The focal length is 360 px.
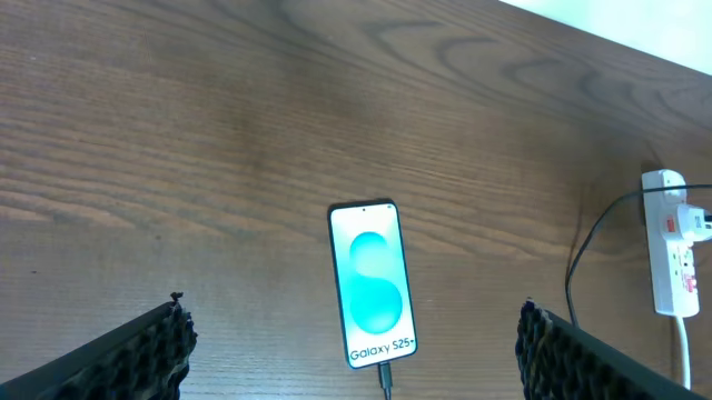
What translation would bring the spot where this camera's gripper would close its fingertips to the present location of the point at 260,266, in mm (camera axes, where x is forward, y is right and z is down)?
(242, -91, 28)

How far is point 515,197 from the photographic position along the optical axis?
1.477 feet

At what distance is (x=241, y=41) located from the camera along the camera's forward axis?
36.4 cm

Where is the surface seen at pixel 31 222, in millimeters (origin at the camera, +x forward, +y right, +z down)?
(284, -260, 18)

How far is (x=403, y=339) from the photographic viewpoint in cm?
36.4

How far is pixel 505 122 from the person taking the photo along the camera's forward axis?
1.521ft

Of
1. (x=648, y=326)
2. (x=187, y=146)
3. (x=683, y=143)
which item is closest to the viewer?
(x=187, y=146)

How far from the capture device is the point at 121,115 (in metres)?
0.32

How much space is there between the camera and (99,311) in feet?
0.95

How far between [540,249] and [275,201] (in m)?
0.33

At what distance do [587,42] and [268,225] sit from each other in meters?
0.55

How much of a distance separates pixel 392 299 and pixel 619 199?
382 mm

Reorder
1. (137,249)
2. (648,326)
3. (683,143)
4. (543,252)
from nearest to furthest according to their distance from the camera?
(137,249), (543,252), (648,326), (683,143)

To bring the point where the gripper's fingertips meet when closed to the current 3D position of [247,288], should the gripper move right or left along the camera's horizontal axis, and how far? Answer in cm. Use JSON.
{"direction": "left", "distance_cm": 10.1}

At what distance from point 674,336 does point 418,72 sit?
51.5 cm

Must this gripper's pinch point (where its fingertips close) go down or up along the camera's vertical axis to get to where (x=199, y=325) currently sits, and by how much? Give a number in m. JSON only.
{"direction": "down", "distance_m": 0.075}

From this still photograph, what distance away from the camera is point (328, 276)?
35.7 cm

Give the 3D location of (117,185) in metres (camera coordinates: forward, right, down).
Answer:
(0.308, -0.208, -0.013)

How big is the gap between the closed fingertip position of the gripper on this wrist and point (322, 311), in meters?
0.27

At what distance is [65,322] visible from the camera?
0.924 ft

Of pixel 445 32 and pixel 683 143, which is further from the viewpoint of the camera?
pixel 683 143

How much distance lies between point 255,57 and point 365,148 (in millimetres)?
146

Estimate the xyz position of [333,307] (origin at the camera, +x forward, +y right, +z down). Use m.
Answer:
(0.354, -0.025, 0.105)

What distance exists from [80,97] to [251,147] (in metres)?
0.15

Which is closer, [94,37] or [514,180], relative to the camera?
[94,37]

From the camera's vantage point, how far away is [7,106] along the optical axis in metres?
0.29

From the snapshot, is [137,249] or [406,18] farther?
[406,18]
